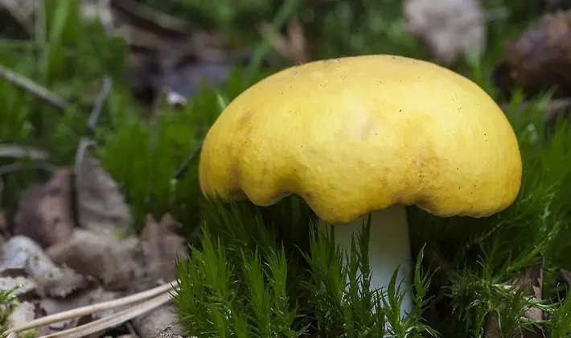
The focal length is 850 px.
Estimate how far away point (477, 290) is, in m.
0.200
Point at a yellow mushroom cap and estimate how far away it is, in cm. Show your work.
Location: (365, 142)
Endpoints: (206, 137), (517, 144)
Span in pixels = √((517 − 206)² + (144 − 137)²) = 311 px
Real span ≈ 6.8 cm
Distance = focal length × real span ÷ span in pixels = 850 × 6.8 ÷ 311 = 18.6 cm
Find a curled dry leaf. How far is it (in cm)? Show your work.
Location: (100, 257)
Endpoints: (51, 246), (142, 267)
Span in pixels = √((142 − 51)² + (267 − 246)²) = 93 px
Real span ≈ 2.6 cm
Distance = focal length × real span ÷ span in pixels = 850 × 2.6 ÷ 93 = 23.8 cm
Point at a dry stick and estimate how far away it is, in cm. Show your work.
Location: (92, 308)
Endpoints: (2, 334), (174, 282)
Span in pixels = √((174 − 2)² + (334 − 282)²) = 180 px
Real span ≈ 4.4 cm
Distance = focal length × real span ÷ span in pixels = 850 × 4.4 ÷ 180 = 20.8 cm
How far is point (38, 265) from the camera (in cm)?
23.4
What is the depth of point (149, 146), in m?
0.275
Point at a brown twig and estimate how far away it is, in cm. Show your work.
Location: (99, 103)
Endpoints: (89, 129), (109, 77)
Span in pixels = √((109 − 89)² + (129 − 77)²) = 56 px
Real span ≈ 2.1 cm
Distance = focal length × real span ÷ span in pixels = 850 × 2.1 ÷ 56 = 31.9 cm
